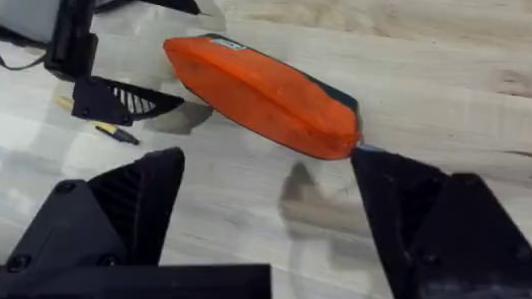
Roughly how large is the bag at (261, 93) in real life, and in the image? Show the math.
Actual size: about 22.4 cm
Opposite edges: (163, 46), (358, 140)
Size in the image = sqrt((358 - 163)^2 + (140 - 46)^2) = 216 px
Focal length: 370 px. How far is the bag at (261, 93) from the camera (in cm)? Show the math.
Depth = focal length * actual size / size in the image = 370 * 22.4 / 216 = 38.4 cm
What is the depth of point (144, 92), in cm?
37.9
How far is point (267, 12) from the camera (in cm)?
45.6
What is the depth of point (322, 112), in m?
0.359
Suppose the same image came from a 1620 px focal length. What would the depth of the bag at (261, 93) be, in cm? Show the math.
Depth = focal length * actual size / size in the image = 1620 * 22.4 / 216 = 168.0 cm
